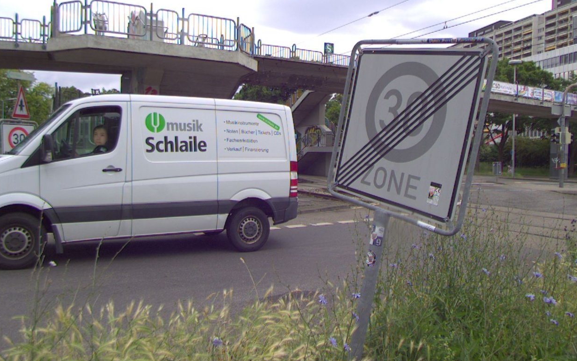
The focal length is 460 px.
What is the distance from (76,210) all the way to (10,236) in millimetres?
805

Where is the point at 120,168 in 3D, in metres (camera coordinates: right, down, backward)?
(-2.33, -0.16, -6.31)

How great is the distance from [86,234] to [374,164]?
491cm

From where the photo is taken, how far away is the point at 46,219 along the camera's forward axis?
6223mm

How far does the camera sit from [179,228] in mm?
6822

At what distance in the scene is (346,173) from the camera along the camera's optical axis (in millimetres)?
2743

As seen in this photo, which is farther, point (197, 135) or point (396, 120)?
point (197, 135)

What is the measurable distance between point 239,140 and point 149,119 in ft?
4.69

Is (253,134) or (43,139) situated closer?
(43,139)

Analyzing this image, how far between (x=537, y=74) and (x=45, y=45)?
61075mm

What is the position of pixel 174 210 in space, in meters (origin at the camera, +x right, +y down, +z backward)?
(-1.68, 0.42, -6.73)

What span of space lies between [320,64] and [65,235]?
19.8 m

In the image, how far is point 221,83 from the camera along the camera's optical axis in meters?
16.0

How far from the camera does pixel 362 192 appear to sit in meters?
2.65

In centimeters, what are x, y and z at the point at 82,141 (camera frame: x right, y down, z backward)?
(-278, -50, -610)

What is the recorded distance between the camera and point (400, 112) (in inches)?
96.8

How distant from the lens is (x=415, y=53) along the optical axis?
2.38 m

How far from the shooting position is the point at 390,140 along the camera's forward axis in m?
2.50

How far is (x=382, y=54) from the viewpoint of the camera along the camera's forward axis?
99.8 inches

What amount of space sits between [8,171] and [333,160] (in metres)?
4.78

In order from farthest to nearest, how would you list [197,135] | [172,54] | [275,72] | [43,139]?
1. [275,72]
2. [172,54]
3. [197,135]
4. [43,139]

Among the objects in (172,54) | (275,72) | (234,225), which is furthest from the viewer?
(275,72)

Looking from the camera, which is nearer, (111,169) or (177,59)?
(111,169)
